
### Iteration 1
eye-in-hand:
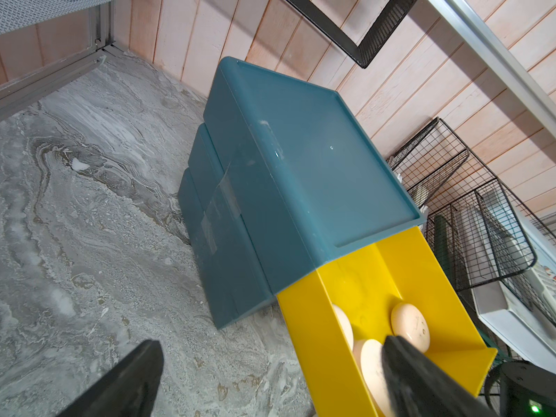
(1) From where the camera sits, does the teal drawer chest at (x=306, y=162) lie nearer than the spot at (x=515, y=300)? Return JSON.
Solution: {"result": true}
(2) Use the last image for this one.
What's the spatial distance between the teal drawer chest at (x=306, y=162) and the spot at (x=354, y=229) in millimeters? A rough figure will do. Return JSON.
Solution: {"result_mm": 65}

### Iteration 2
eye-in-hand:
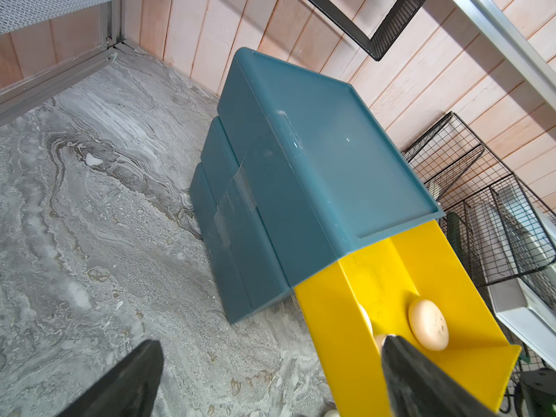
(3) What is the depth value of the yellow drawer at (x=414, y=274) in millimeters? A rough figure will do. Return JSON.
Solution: {"result_mm": 289}
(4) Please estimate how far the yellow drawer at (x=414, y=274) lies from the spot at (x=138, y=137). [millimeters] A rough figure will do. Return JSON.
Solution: {"result_mm": 449}
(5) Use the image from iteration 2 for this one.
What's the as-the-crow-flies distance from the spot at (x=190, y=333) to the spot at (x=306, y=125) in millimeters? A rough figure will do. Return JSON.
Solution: {"result_mm": 256}
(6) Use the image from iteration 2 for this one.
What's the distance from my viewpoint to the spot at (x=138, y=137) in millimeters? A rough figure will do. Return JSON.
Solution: {"result_mm": 384}

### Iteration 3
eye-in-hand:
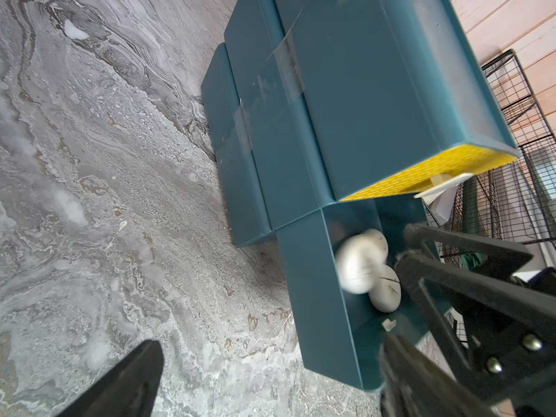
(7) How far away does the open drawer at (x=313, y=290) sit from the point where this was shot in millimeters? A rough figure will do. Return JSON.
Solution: {"result_mm": 181}

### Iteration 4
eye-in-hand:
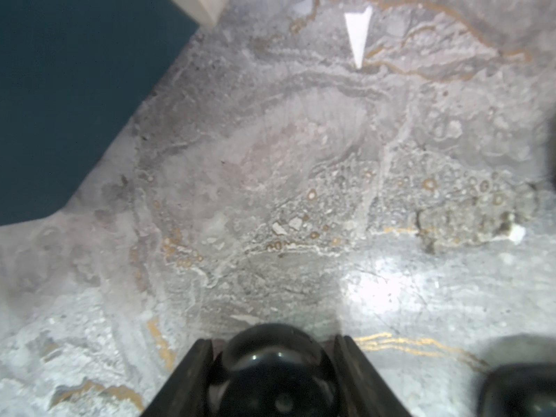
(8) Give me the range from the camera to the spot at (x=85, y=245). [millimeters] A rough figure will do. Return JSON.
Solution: {"result_mm": 93}
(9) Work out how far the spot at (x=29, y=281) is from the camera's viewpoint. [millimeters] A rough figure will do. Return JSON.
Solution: {"result_mm": 94}
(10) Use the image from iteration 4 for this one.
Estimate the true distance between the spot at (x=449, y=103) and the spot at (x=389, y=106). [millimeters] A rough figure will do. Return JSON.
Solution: {"result_mm": 21}
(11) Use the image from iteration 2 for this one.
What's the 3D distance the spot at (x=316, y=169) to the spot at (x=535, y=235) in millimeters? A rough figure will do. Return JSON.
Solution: {"result_mm": 499}
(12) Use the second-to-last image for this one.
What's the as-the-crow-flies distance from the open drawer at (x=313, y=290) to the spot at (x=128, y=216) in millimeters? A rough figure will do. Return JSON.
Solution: {"result_mm": 179}
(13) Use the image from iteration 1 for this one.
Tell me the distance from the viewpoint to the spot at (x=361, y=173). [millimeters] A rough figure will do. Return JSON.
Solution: {"result_mm": 249}
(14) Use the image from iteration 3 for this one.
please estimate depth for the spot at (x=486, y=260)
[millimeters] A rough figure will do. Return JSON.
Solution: {"result_mm": 168}
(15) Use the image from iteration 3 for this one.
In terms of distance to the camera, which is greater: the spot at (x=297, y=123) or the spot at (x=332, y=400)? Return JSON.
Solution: {"result": "spot at (x=332, y=400)"}
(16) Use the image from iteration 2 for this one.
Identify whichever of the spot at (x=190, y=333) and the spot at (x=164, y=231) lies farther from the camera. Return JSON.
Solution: {"result": "spot at (x=164, y=231)"}
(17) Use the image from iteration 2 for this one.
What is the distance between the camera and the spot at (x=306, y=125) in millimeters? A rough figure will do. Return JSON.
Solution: {"result_mm": 207}
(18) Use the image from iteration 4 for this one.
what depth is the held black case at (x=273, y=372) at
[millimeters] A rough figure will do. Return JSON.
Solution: {"result_mm": 74}
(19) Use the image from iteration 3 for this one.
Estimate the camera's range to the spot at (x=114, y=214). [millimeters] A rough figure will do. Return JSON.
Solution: {"result_mm": 209}
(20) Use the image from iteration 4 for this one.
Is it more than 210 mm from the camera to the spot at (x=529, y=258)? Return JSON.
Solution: {"result": false}
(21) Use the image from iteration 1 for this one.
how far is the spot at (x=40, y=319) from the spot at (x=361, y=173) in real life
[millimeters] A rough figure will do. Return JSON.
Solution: {"result_mm": 354}
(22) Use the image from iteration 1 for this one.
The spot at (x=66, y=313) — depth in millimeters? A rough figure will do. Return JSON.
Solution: {"result_mm": 237}
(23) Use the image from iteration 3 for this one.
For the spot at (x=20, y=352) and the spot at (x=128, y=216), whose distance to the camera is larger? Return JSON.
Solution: {"result": "spot at (x=128, y=216)"}
